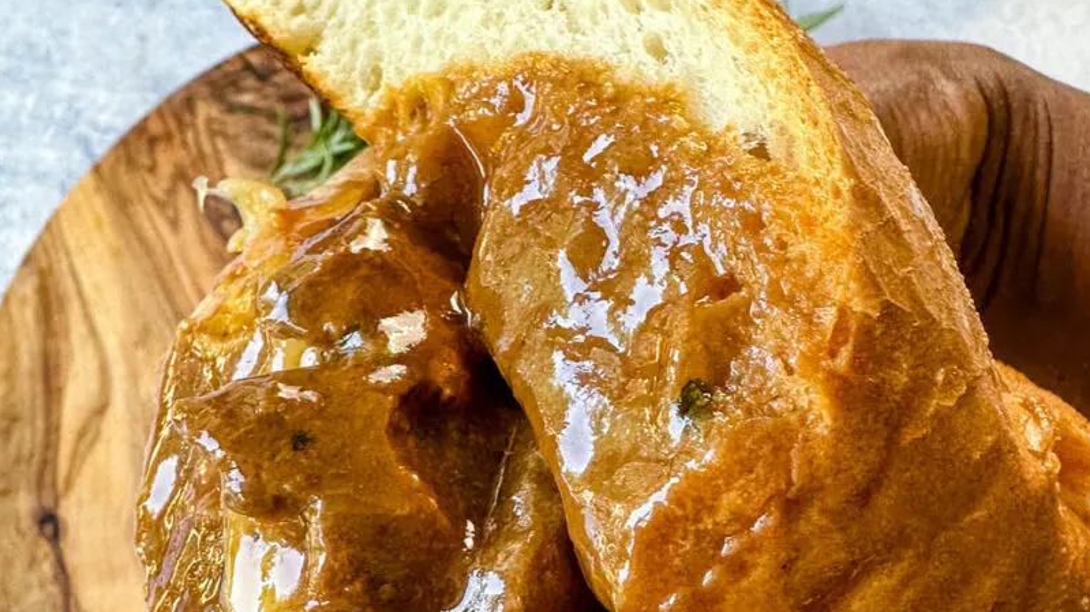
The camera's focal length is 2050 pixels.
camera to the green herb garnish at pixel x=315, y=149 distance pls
44.1 cm.
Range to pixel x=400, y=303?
29.2 cm.
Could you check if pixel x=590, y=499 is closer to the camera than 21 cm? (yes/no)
No.
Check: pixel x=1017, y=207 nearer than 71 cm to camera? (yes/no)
Yes.
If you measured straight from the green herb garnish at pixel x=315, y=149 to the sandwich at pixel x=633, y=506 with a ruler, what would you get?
20.4 cm.
